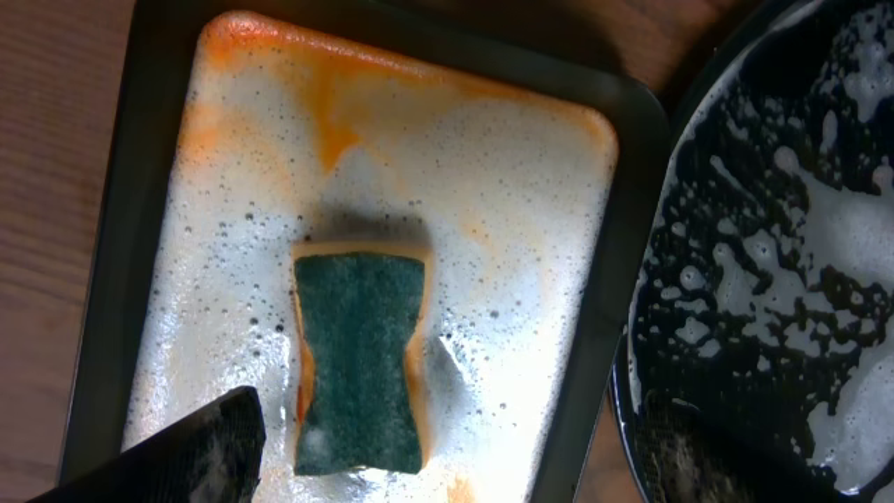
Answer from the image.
Determine whether the round tray at pixel (784, 252) or the green sponge at pixel (359, 355) is closer to the gripper's fingertip. Answer: green sponge
